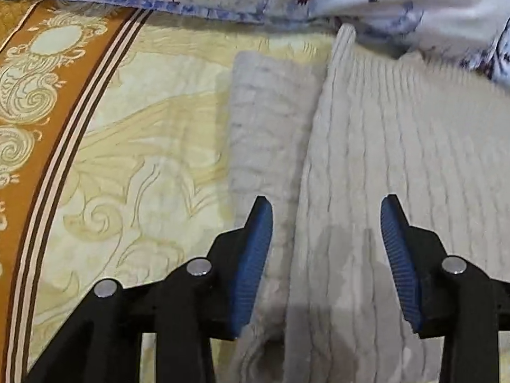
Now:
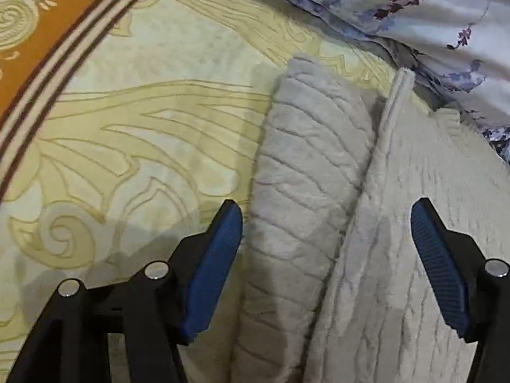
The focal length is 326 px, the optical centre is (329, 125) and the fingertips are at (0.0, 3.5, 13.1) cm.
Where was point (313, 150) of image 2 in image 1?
[262, 114]
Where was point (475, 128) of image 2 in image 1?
[448, 62]
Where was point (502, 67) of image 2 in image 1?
out of view
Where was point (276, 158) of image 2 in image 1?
[237, 128]
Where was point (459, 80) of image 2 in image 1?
[401, 25]
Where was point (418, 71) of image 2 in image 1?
[369, 33]
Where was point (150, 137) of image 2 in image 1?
[149, 141]
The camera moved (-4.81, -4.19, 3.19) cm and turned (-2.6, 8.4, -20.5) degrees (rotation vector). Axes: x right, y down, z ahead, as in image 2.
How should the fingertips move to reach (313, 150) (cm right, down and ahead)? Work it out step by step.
Match in image 1: (262, 114)
Lens distortion: small
Without the rotation = (262, 114) rotated by (2.6, -8.4, 20.5) degrees = (222, 66)
Disparity in x = 222 - 313 = -91 px
Pixels from centre = 222 - 329 = -107 px
Depth = (focal length * move right - pixels from centre * move ahead) / disparity = (326 * (-4.81) - (-107) * 3.19) / (-91) = (-1568.06 - (-341.33)) / (-91) = -1226.73 / (-91) = 13.5 cm
Right of the camera = (x - centre x) * depth / focal length = (313 - 329) * 13.5 / 326 = -0.7 cm
Down from the camera = (y - centre y) * depth / focal length = (150 - 125) * 13.5 / 326 = 1.0 cm
From the fingertips = (right, down, depth) - fingertips = (-0.7, 1.0, 13.5) - (0.0, 3.5, 13.1) = (-0.7, -2.5, 0.4) cm
Is that point where the fingertips would close? no
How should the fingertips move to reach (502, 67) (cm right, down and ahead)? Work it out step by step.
Match in image 1: out of view, so can't triangulate
Estimated depth: about 22.1 cm
Right of the camera: about 13.2 cm
Down from the camera: about -4.4 cm
From the fingertips = (right, down, depth) - fingertips = (13.2, -4.4, 22.1) - (0.0, 3.5, 13.1) = (13.2, -7.9, 9.0) cm
Is that point where the fingertips would close? no
